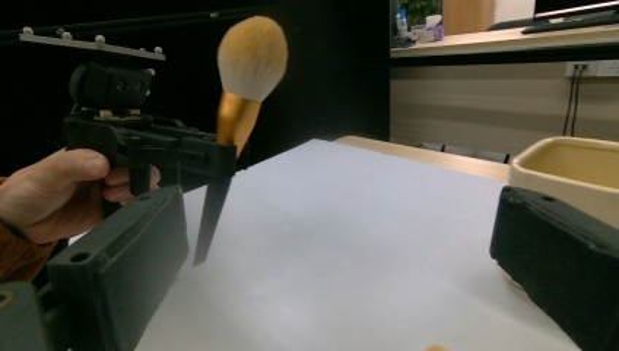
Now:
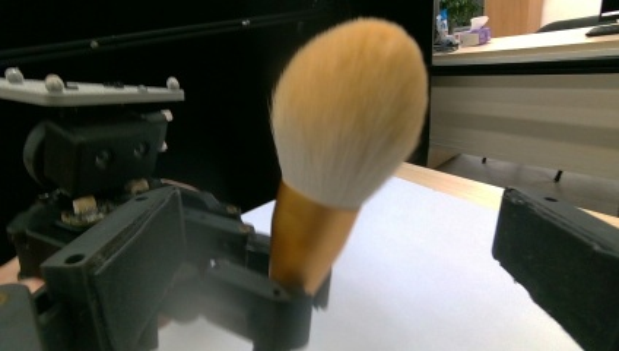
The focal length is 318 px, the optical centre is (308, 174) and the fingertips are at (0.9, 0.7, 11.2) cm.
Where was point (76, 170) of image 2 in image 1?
[107, 87]
